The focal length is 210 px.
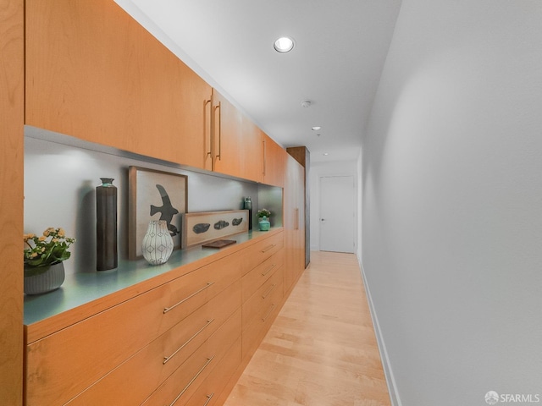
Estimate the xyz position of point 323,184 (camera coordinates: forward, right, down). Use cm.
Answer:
(616, 149, -52)

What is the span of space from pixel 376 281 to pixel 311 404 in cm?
138

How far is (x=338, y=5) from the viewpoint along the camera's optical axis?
4.20 feet

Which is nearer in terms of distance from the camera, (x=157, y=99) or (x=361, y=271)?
(x=157, y=99)

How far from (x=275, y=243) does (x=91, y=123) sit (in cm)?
205

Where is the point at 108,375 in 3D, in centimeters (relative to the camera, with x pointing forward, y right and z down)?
(73, -55, 59)

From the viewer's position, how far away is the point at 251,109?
9.05 feet

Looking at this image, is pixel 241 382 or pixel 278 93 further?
pixel 278 93

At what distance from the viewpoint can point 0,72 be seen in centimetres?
53

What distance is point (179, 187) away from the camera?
5.21 feet

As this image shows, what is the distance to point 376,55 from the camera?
1.73 meters

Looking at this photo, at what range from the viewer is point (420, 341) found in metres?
0.98

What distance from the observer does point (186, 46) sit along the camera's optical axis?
1620 mm

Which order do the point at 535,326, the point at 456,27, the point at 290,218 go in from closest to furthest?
the point at 535,326, the point at 456,27, the point at 290,218

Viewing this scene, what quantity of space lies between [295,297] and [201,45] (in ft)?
10.2

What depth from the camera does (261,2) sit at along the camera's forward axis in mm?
1255

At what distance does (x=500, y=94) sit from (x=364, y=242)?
143 inches

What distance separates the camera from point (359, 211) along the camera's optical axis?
4.97m

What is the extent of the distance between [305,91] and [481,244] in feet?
7.11

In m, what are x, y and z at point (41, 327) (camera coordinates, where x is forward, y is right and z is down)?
(0.57, -0.61, 0.33)

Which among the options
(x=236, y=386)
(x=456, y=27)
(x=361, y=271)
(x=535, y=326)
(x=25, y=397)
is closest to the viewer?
(x=535, y=326)

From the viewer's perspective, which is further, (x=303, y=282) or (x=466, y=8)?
(x=303, y=282)

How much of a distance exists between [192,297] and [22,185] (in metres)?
0.83
